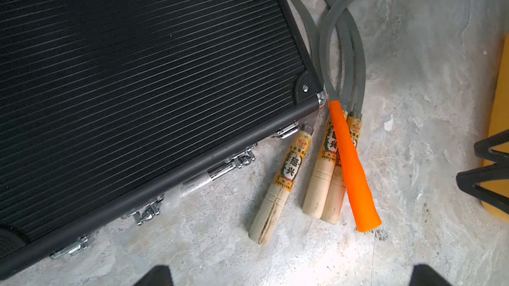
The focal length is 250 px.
Prompt: Depth to the black ribbed latched case at (122, 53), please.
Response: Depth: 198 millimeters.

Prompt: How should I move — left/right, up/down — so the gripper aims at the black ribbed latched case at (122, 53)?
Response: Move the gripper 133 millimeters left and 50 millimeters up.

Prompt: Lateral offset, tool tip to the orange-handled sickle at (367, 219)?
Response: My estimate is 88 millimeters right.

Prompt: Tool tip moves 70 millimeters along its heading. Still short of the orange-handled sickle at (367, 219) afterwards? Answer yes or no.
Response: yes

